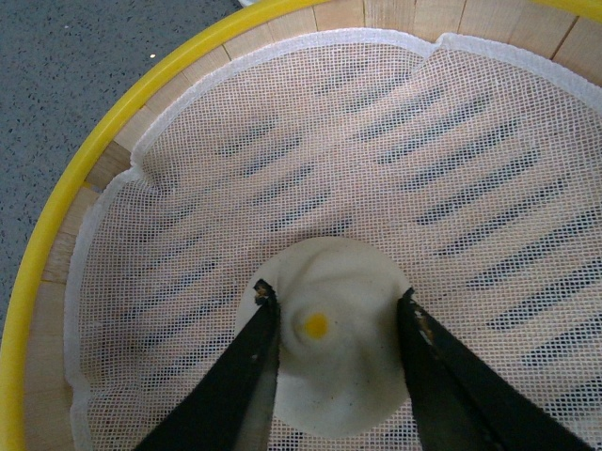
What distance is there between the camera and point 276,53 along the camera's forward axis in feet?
0.466

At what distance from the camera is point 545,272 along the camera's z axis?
0.122 metres

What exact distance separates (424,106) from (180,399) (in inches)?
5.65

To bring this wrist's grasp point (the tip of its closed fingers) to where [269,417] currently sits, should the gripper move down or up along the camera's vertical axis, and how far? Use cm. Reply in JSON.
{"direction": "down", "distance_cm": 2.1}

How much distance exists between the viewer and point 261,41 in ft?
0.453

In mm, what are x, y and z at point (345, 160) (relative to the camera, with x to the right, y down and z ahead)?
(18, -28, 147)

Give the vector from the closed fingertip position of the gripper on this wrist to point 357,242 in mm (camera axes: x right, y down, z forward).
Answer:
(7, -18, 5)

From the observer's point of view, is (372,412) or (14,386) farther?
(14,386)

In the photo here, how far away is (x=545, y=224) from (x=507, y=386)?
80mm

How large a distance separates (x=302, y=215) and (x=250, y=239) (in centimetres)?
2.2

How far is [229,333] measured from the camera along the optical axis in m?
0.139

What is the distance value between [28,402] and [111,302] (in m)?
0.039

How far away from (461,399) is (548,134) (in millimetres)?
107

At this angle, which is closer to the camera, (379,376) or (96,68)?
(379,376)

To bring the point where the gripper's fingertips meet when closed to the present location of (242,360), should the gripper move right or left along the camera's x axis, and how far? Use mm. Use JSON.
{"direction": "left", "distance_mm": 20}

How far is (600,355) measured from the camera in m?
0.112

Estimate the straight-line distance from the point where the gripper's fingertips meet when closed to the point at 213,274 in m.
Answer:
0.062

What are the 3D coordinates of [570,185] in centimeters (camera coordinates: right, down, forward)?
(9.2, -1.5, 12.6)

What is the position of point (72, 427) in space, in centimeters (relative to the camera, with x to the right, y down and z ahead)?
(-7.4, 6.4, 12.1)

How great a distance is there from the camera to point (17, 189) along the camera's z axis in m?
0.223

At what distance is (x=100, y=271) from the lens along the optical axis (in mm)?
139

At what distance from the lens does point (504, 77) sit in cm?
13.2

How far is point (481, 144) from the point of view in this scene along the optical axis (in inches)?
5.40

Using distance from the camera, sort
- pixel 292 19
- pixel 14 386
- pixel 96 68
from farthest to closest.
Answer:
pixel 96 68 > pixel 292 19 > pixel 14 386

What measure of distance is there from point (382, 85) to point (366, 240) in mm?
62

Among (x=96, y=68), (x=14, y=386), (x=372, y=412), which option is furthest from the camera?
(x=96, y=68)

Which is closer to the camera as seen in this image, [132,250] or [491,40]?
[491,40]
